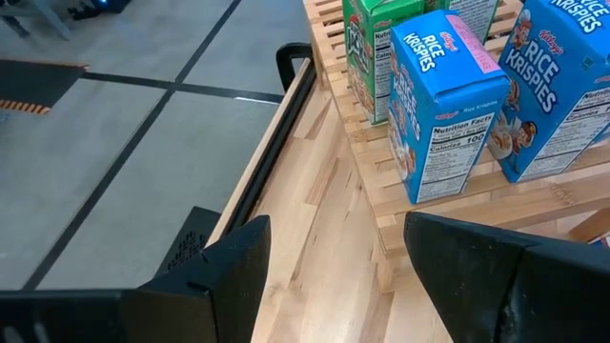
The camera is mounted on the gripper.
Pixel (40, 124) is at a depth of 202.2 cm.
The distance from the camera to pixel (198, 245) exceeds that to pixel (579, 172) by 51.1 cm.
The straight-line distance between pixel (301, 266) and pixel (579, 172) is 30.9 cm.
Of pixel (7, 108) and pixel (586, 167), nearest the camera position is pixel (586, 167).
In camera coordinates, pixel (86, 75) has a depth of 227.9 cm.
